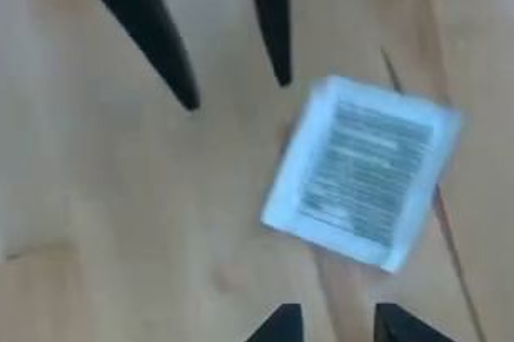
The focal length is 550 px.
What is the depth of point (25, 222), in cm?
21.7
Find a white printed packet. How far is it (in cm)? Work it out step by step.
Pixel: (372, 142)
Edges: (330, 250), (391, 92)
Span in pixels = sqrt((391 - 330)**2 + (250 - 92)**2) = 169 px
Physical span ~ 5.7 cm
Depth = focal length * physical span / span in pixels = 550 * 5.7 / 169 = 18.6 cm
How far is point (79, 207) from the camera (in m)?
0.211
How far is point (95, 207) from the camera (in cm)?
21.0
